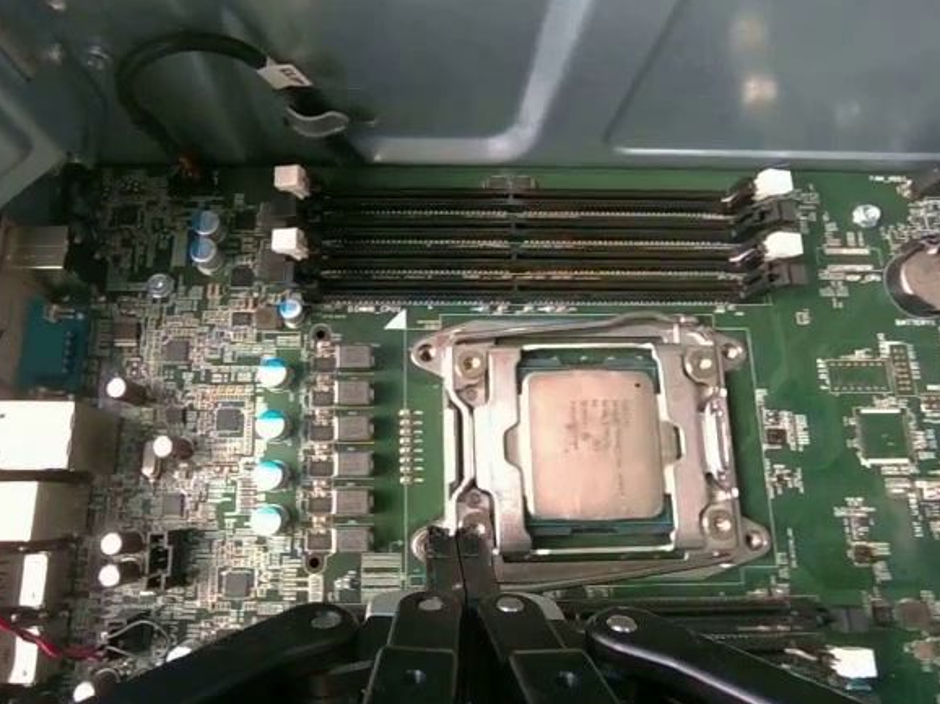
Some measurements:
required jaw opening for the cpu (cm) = 4.1
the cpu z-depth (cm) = 18.5
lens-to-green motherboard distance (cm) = 20.3
